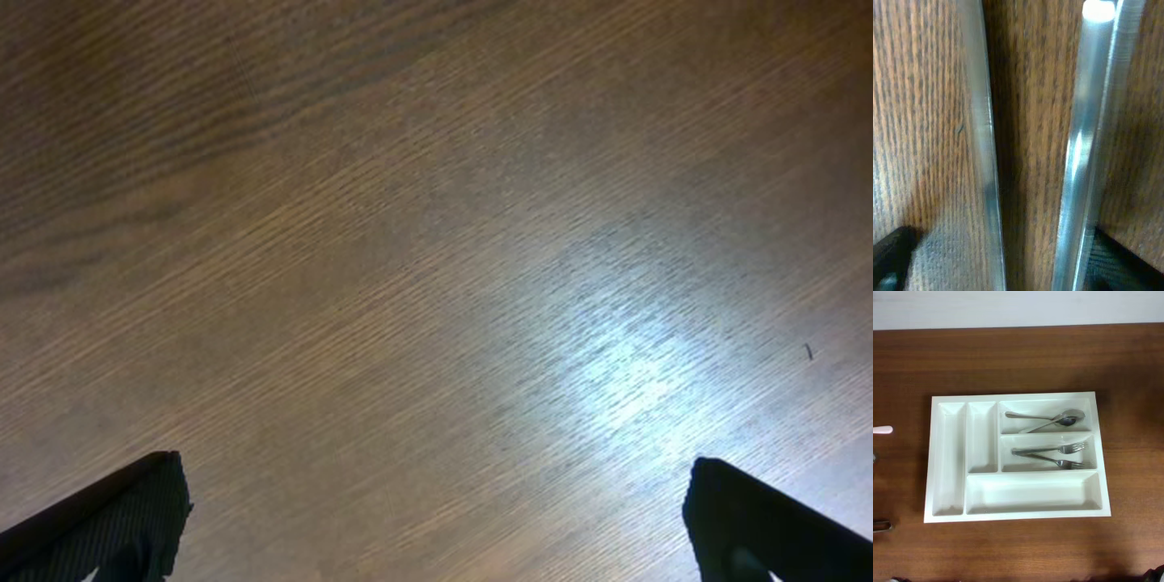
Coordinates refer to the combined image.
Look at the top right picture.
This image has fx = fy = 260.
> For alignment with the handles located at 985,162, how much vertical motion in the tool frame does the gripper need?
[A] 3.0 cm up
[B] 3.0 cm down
A
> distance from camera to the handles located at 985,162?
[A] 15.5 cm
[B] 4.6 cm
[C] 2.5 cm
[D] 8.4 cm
D
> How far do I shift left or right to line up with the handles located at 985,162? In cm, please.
0.3 cm left
